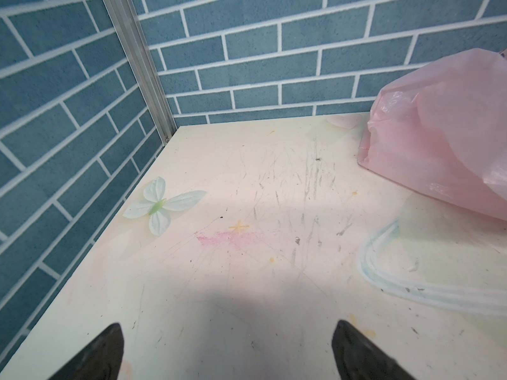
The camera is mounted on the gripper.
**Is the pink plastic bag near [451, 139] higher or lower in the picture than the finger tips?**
Higher

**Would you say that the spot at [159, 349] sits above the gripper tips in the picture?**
No

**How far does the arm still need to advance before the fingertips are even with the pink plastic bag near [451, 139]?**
Approx. 139 mm

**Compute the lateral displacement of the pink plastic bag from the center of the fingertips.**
Right: 210 mm

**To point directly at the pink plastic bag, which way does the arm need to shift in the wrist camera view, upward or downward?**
Up

